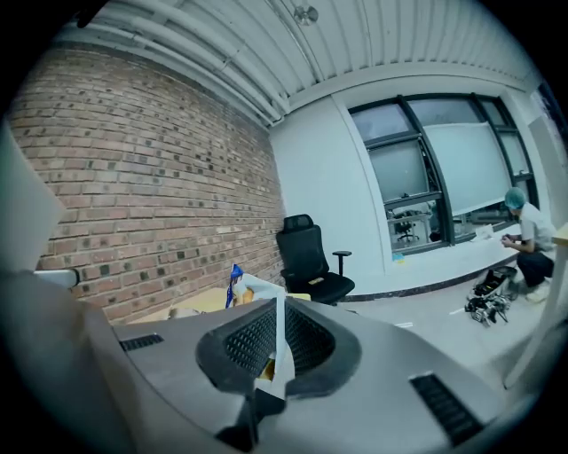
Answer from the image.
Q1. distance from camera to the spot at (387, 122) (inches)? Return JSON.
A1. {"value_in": 51.5}

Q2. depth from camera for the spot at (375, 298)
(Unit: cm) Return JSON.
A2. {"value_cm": 129.0}

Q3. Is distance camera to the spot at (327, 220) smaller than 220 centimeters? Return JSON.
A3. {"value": true}

